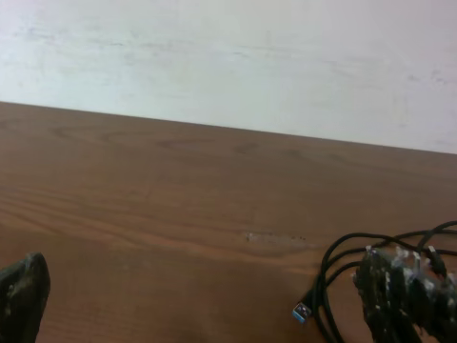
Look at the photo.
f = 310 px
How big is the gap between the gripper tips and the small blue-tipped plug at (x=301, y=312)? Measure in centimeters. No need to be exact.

The small blue-tipped plug at (x=301, y=312) is 22 centimetres away.

